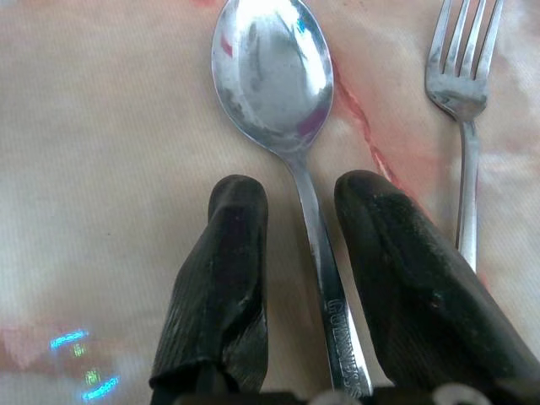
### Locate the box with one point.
Box not found.

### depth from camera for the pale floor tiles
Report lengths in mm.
Pale floor tiles not visible.

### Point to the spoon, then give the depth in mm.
(283,94), 120 mm

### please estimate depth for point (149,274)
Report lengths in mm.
Approx. 97 mm.

